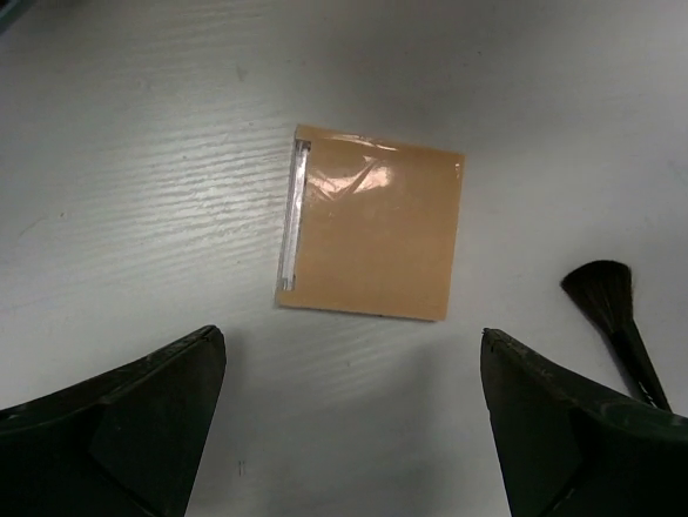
Input: In which lateral direction, left or right, does the brush sit relative to the gripper? Tell me briefly.
Output: Pretty sure it's right.
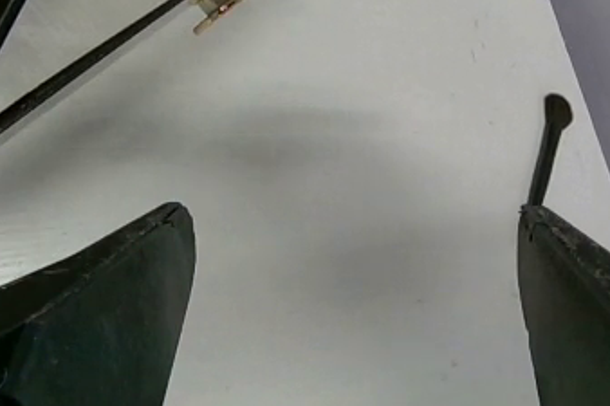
Input: In which lateral direction, left or right, does the thin brush @ (x=4, y=15) sit relative to the gripper? Tell me briefly.
Output: Pretty sure it's left.
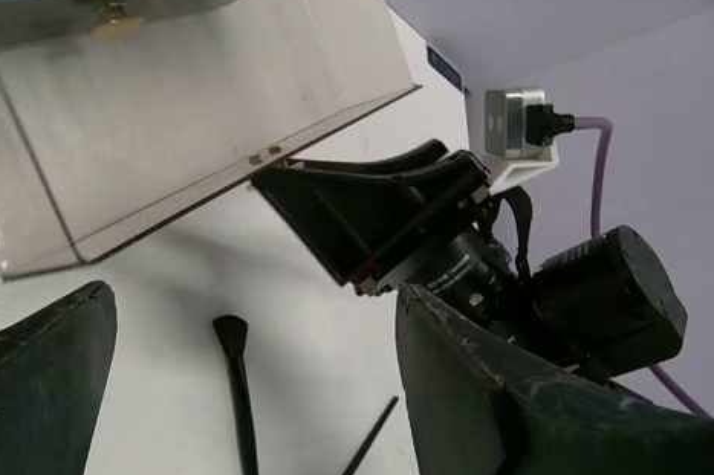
Input: In which lateral direction, left or right, does the thin black-handled brush @ (x=230, y=329) sit relative to the gripper? Tell me briefly.
Output: Pretty sure it's left.
